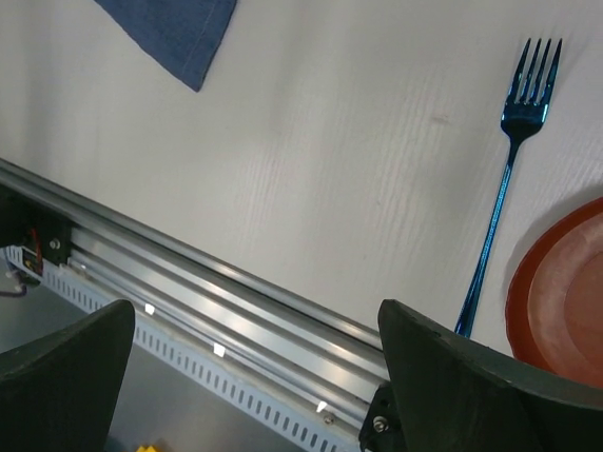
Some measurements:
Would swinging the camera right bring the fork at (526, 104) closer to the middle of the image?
yes
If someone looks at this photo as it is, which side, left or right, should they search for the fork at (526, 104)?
right
